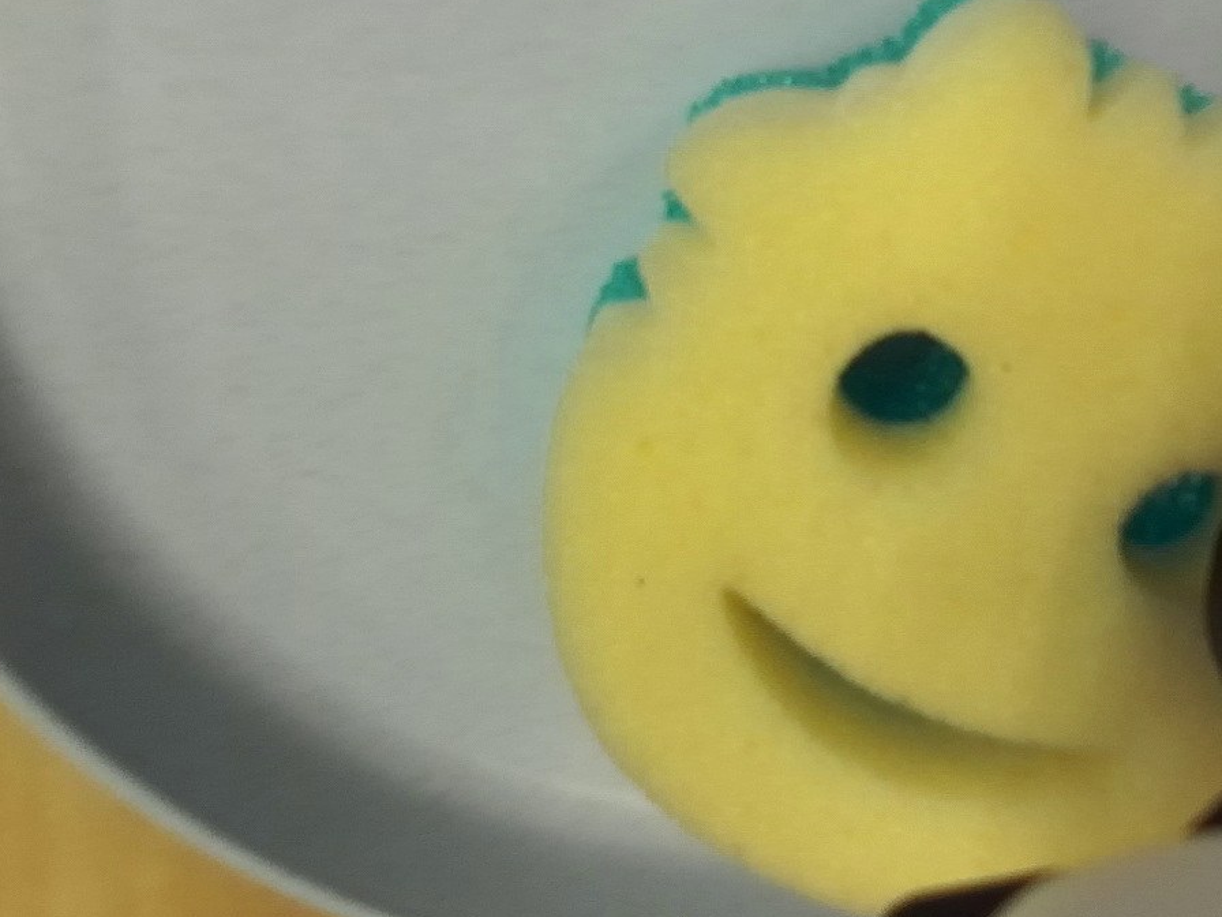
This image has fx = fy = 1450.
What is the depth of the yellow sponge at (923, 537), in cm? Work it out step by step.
True span ≈ 9.8 cm
Edges: (761, 875), (1150, 69)
Span in pixels = √((1150 - 761)² + (875 - 69)²) = 895 px
Depth = focal length · true span / span in pixels = 1450 · 9.8 / 895 = 15.9 cm
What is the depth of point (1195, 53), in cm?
18.3
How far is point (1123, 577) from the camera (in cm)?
15.9
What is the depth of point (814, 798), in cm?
16.7
